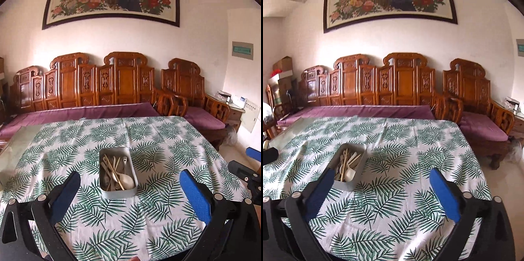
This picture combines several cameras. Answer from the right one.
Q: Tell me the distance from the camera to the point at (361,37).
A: 1.23 metres
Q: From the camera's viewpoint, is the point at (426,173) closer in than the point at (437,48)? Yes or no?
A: yes
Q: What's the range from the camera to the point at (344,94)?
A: 1.52 metres
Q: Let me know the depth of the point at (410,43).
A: 1.22 metres
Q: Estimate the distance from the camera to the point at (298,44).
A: 1.26 metres
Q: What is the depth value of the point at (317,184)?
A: 0.08 metres
